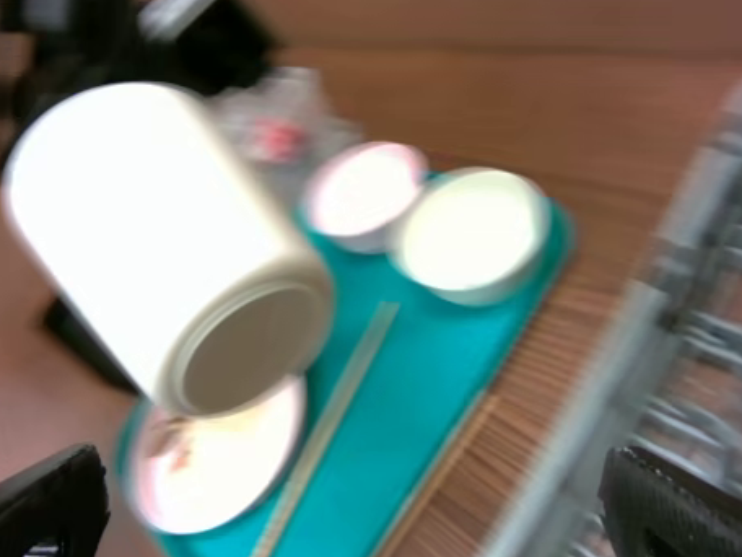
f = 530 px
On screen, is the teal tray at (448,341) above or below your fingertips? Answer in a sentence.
In the photo, the teal tray at (448,341) is above the fingertips.
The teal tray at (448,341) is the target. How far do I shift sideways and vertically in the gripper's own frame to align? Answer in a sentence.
To line the gripper up with the teal tray at (448,341) in its own frame, it should move 0.073 metres right and 0.150 metres down.
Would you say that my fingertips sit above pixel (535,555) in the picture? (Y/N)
Y.
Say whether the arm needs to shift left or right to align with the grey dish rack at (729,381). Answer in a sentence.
I'm going with right.
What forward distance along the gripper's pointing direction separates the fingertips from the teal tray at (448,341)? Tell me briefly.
Around 0.294 metres to go.
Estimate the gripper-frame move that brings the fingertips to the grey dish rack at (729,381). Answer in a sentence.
Go 0.222 metres right, 0.114 metres down and 0.188 metres forward.
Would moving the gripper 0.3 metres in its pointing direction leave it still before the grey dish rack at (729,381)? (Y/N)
N
